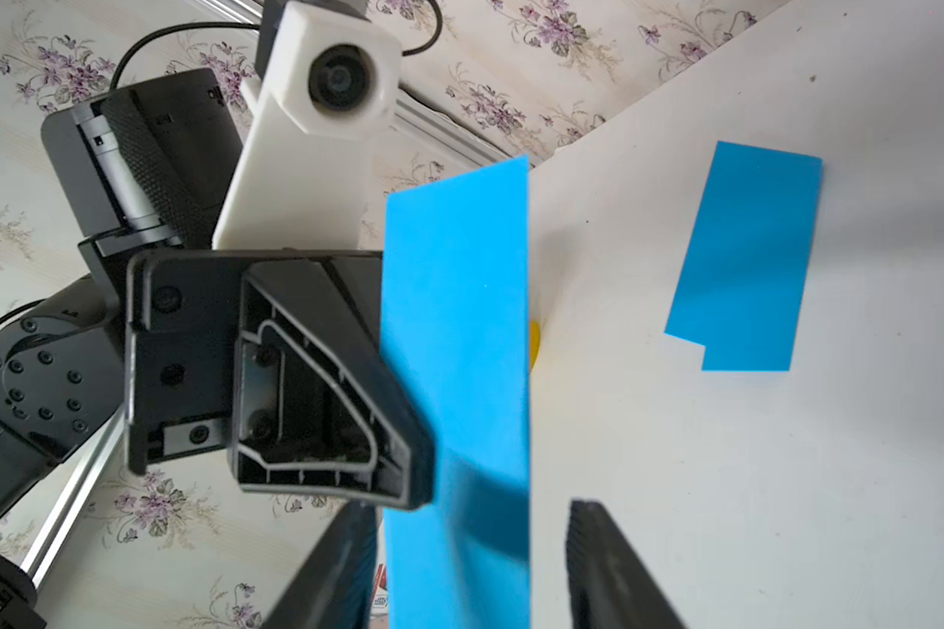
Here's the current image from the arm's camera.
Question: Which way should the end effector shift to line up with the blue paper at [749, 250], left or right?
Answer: right

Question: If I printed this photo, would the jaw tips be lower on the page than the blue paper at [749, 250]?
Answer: yes

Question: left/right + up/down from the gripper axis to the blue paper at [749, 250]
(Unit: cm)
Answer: 16.0 cm right, then 4.4 cm down

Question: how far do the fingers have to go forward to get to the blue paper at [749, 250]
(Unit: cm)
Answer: around 19.1 cm

